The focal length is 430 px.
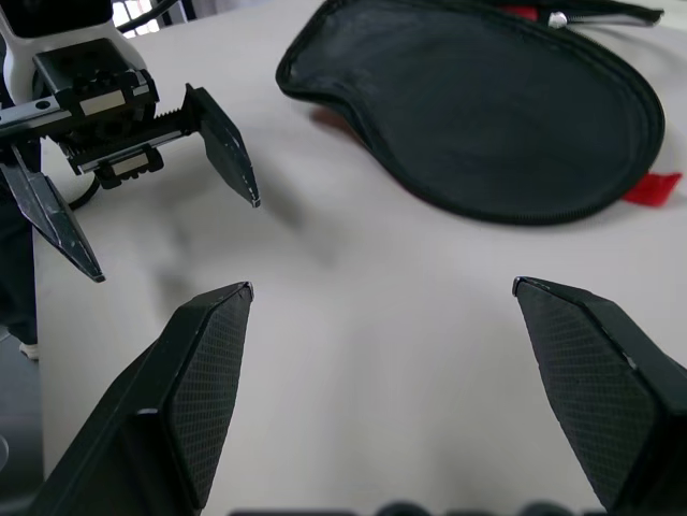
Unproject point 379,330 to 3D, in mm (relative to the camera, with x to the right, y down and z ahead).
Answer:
(18, 32, 188)

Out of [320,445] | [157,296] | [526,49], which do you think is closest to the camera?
[320,445]

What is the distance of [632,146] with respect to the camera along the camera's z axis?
0.252m

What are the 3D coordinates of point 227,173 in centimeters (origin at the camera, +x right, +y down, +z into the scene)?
(-5.9, -4.5, 22.5)

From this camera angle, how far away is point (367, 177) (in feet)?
0.887

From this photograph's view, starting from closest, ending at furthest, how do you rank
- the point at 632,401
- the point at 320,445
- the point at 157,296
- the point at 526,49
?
the point at 632,401
the point at 320,445
the point at 157,296
the point at 526,49

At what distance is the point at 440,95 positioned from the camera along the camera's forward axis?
287mm

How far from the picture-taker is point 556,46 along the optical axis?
0.302 metres

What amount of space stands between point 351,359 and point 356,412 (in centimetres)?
2.3

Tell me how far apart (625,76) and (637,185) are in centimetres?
9.4

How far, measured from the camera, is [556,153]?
255mm

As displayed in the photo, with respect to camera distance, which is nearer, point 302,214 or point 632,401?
point 632,401

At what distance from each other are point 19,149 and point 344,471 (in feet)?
0.609

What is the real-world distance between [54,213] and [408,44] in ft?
0.836

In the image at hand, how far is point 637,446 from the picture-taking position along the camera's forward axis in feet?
0.203

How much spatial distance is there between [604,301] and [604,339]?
12 mm

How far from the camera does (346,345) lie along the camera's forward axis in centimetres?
18.5

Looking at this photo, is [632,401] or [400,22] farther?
[400,22]

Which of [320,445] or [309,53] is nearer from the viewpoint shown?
[320,445]

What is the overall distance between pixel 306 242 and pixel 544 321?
0.158 meters

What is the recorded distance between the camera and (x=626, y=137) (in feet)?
0.844

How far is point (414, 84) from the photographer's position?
0.292 meters

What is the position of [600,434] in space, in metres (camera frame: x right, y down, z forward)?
(0.044, 0.029, 0.070)
